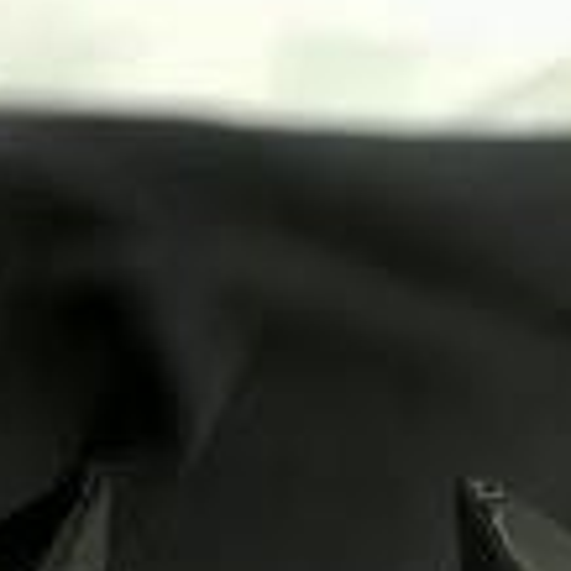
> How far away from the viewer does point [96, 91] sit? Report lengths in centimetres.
21.4
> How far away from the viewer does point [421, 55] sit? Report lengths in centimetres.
25.6
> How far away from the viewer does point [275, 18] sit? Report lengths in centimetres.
23.0
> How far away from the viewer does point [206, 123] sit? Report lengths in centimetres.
23.0
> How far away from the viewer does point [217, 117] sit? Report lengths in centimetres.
23.1
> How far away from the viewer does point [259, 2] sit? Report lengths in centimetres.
22.7
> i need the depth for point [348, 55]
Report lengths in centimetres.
24.4
